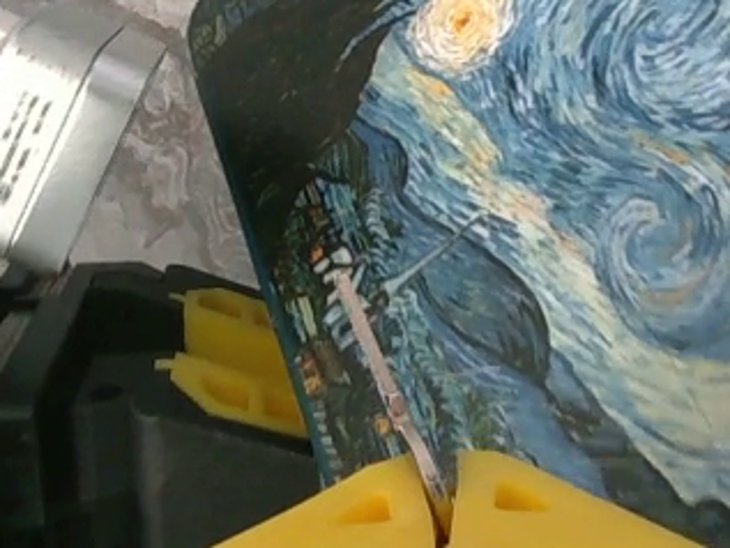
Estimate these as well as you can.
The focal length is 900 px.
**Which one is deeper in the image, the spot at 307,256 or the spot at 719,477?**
I think the spot at 307,256.

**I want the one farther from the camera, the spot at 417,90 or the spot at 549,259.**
My answer is the spot at 417,90.

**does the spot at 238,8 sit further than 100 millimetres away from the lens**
yes

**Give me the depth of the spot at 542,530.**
Roughly 77 millimetres.

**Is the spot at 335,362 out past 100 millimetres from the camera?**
yes

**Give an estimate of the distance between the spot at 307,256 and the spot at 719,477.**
About 82 millimetres.

